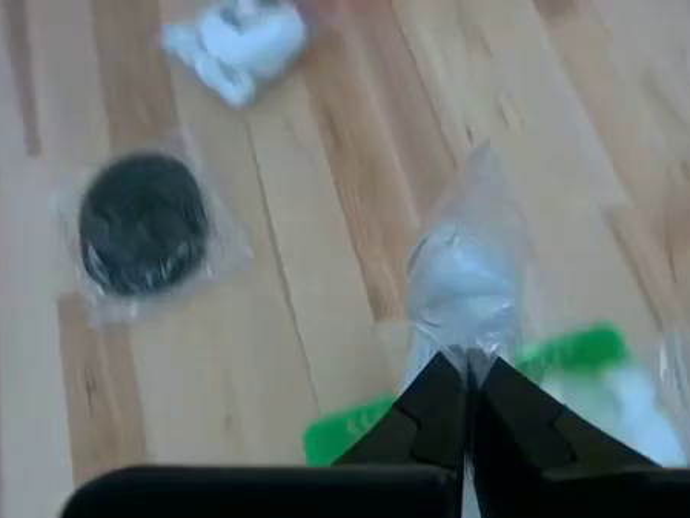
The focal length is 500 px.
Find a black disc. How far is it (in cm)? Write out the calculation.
Location: (142, 214)
Edge pixels: (79, 225), (208, 225)
Size in pixels = 208 - 79 = 129 px
Physical size ≈ 7.7 cm
Distance = focal length · physical size / size in pixels = 500 · 7.7 / 129 = 29.8 cm
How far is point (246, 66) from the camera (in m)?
0.32
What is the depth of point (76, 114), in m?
0.33
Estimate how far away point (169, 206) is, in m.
0.30
